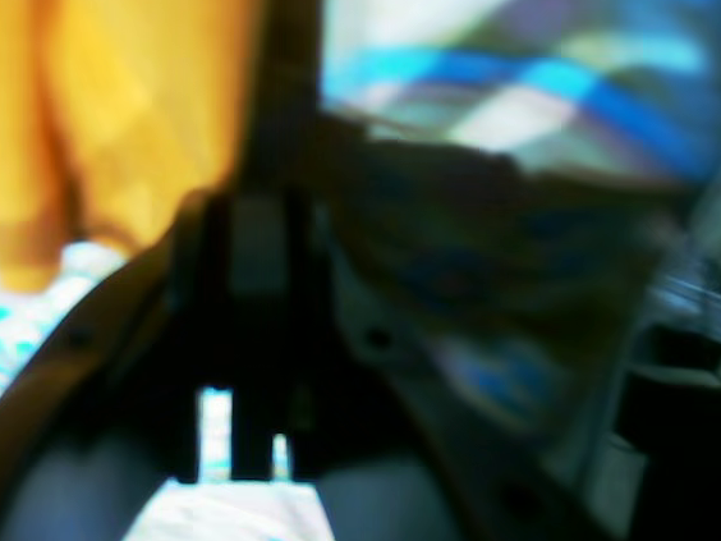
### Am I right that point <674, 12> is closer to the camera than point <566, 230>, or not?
yes

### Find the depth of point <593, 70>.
9.9 centimeters

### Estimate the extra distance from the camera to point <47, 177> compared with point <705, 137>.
4.9 centimeters

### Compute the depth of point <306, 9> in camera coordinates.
10.9 centimeters

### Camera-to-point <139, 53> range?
11.7 centimeters

